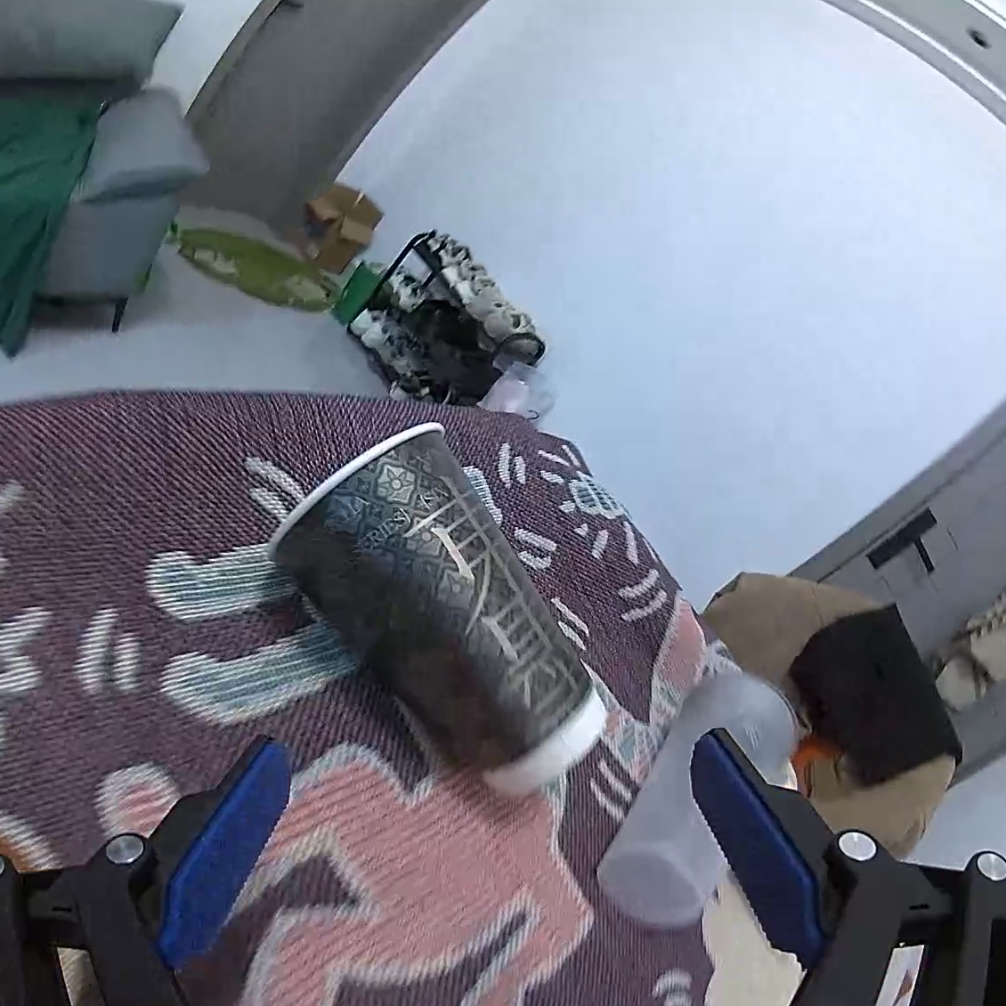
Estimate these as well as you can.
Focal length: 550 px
[INFO] the cup at 437,596 width: 2.8 in
